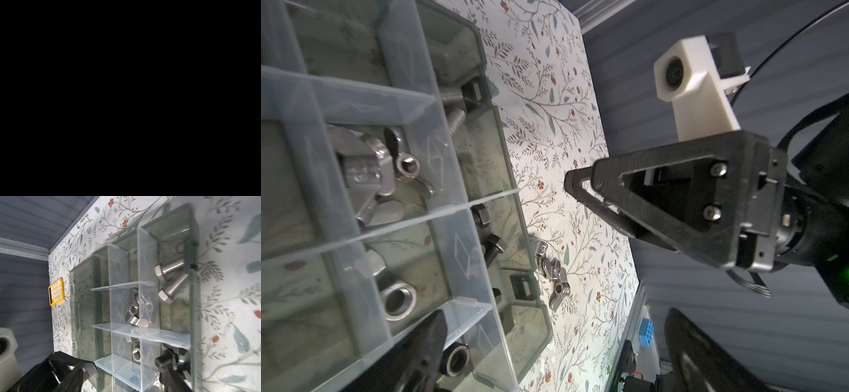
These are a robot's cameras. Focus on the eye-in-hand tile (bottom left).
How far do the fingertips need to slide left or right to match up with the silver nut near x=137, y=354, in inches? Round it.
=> 1 in to the right
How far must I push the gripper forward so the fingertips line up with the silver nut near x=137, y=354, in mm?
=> 105 mm
